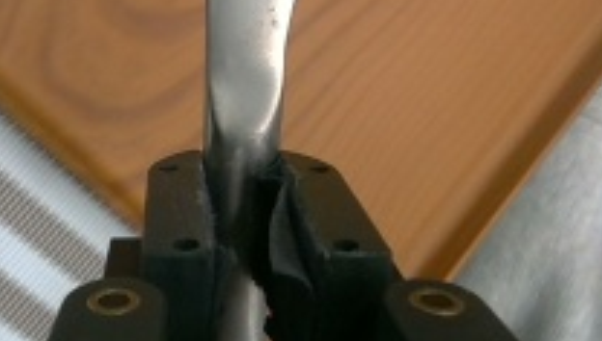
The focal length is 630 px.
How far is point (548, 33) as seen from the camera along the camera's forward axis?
263mm

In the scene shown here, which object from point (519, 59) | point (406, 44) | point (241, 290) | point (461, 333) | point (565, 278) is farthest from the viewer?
point (565, 278)

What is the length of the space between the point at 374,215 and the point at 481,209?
4.4 centimetres

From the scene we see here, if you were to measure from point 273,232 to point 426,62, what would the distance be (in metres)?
0.157

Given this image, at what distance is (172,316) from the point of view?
7.8cm

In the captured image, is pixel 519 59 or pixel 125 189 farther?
pixel 519 59

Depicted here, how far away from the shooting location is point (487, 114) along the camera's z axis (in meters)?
0.249

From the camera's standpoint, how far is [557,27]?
26.5cm

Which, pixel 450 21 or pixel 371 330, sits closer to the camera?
pixel 371 330

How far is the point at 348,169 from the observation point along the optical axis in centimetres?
22.0

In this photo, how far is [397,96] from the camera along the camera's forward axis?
229 millimetres

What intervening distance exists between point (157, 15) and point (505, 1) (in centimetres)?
13.4

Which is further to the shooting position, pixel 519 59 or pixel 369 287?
pixel 519 59

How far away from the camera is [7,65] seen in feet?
0.542

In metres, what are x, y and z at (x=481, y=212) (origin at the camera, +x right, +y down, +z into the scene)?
(0.064, 0.016, 0.243)

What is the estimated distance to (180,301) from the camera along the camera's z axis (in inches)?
3.06

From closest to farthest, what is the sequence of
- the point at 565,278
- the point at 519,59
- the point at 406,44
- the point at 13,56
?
1. the point at 13,56
2. the point at 406,44
3. the point at 519,59
4. the point at 565,278

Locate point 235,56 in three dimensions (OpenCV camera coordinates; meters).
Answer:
(-0.010, -0.017, 0.097)

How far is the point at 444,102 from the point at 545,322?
0.376 ft

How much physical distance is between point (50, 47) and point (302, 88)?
8.1 centimetres

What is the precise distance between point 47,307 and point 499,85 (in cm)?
18.0

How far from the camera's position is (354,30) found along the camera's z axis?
0.725ft

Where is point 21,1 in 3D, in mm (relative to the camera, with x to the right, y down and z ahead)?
(-77, -47, 168)
